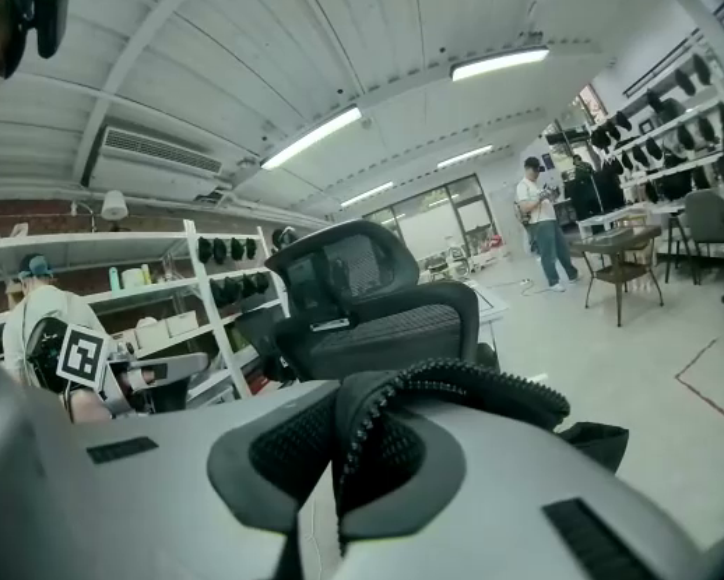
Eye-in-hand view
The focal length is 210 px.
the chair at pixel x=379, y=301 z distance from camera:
40.1cm
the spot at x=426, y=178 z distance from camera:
479.2cm
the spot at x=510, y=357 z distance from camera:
173.0cm
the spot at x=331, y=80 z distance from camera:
154.2cm
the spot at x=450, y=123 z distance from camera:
298.9cm
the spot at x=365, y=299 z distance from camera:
40.6cm
